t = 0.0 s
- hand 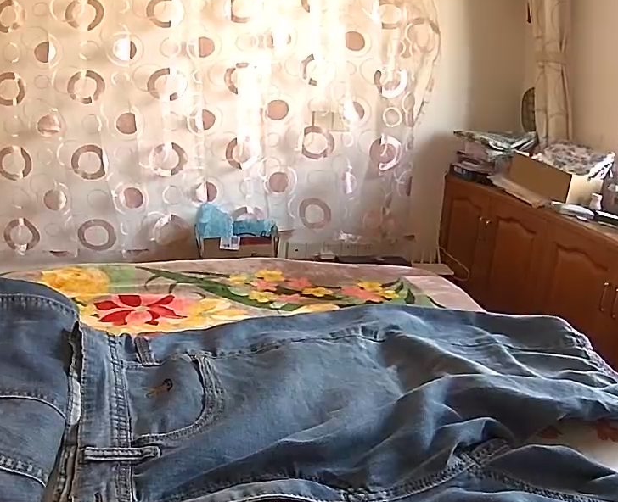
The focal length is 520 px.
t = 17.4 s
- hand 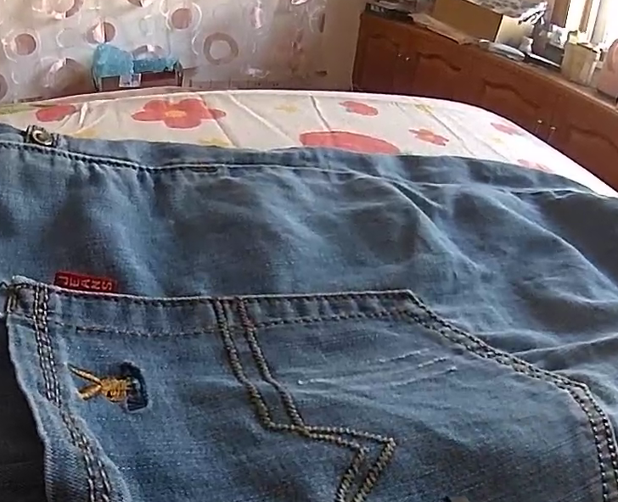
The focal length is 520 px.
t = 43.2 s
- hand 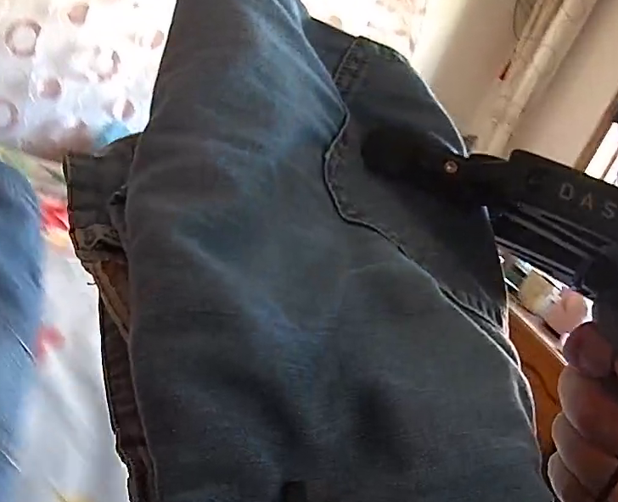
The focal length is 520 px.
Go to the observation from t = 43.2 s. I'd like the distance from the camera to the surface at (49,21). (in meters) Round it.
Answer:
1.6
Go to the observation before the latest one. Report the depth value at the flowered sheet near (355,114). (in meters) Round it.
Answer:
0.4
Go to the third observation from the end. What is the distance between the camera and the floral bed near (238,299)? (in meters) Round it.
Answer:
1.3
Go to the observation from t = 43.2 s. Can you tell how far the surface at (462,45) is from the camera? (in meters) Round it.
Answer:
2.3
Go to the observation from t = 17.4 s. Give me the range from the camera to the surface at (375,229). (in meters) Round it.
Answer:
0.2
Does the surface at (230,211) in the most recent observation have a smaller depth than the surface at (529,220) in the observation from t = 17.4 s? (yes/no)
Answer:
yes
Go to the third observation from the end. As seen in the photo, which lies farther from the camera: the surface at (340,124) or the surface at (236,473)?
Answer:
surface at (340,124)
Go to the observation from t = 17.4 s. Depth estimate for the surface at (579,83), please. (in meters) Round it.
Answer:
1.5
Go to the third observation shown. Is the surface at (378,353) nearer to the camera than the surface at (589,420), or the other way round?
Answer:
surface at (378,353)
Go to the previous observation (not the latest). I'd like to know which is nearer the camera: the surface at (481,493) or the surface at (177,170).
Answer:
surface at (481,493)
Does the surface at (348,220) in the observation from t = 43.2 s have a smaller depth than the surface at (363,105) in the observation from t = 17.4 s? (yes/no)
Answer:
yes
